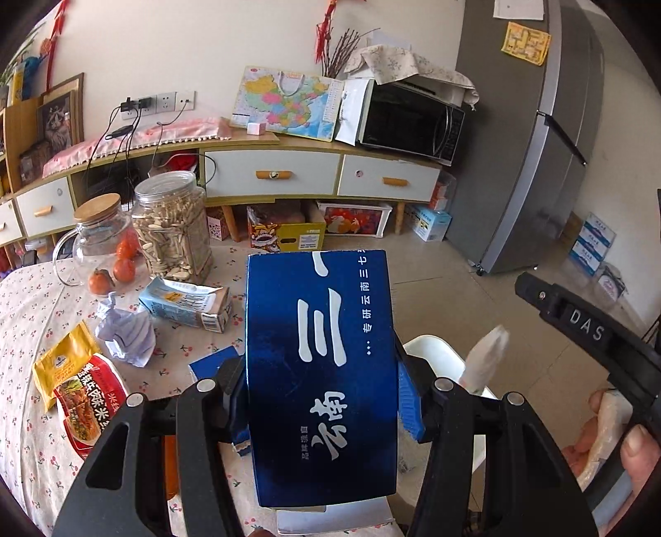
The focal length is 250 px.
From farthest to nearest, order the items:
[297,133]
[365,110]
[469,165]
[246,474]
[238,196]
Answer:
1. [469,165]
2. [297,133]
3. [238,196]
4. [365,110]
5. [246,474]

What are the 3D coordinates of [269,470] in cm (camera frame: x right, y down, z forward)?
(-2.1, 7.6, 7.5)

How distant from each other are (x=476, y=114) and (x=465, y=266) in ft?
2.50

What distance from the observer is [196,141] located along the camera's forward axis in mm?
669

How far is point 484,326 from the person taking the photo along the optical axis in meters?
0.81

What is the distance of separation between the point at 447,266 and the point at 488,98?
0.85 m

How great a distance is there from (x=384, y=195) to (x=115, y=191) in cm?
108.2

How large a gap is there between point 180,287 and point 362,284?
28.1 centimetres

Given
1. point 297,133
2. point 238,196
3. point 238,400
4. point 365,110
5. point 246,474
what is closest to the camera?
point 238,400

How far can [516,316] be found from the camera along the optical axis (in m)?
0.88

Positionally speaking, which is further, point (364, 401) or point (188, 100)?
point (188, 100)

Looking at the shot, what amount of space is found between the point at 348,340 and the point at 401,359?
0.88 inches

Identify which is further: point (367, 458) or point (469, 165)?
point (469, 165)

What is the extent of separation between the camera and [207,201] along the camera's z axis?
0.80 metres

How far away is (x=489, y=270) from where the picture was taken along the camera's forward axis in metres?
1.01

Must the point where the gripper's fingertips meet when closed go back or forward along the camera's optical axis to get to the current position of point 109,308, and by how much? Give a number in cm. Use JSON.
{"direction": "forward", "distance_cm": 5.5}

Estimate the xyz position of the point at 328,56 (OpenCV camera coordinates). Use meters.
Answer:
(0.011, -0.885, 0.759)

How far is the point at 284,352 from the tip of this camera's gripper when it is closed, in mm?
40

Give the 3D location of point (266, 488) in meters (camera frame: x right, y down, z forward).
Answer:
(-0.023, 0.083, 0.070)

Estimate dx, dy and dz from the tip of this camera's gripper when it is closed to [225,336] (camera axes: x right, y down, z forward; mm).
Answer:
(-119, 40, 153)

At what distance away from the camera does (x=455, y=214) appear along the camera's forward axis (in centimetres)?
116.1

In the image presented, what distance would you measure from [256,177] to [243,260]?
523 mm

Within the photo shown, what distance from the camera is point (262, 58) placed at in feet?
2.39

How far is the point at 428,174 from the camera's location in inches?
39.39

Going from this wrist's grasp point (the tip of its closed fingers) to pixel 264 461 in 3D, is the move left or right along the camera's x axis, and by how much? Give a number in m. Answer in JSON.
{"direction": "left", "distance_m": 0.023}

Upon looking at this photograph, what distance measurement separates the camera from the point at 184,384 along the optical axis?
22.3 centimetres

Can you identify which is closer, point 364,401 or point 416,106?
point 364,401
